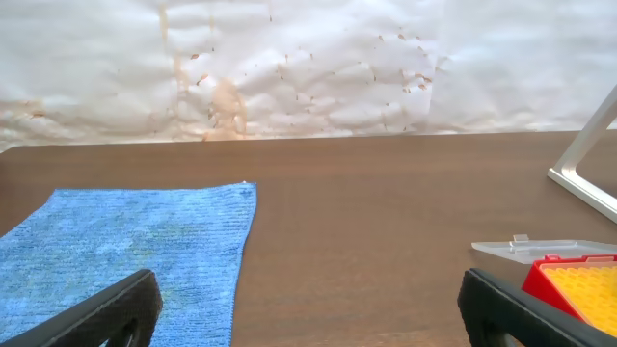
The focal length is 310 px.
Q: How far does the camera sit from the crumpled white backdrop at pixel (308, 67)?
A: 22.3 in
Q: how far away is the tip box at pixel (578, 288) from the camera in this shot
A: 9.9 in
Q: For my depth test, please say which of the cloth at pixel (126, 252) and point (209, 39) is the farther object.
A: point (209, 39)
